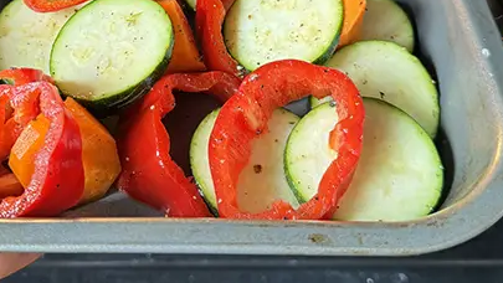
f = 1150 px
What width must the gripper clear to close on the red bell pepper slice located at (256, 121)?
About 2.0 in.
Would a 4 in slot accommodate the zucchini slice located at (379, 169) widthwise?
Yes.
distance from camera to the red bell pepper slice located at (256, 121)?
About 15.7 in.
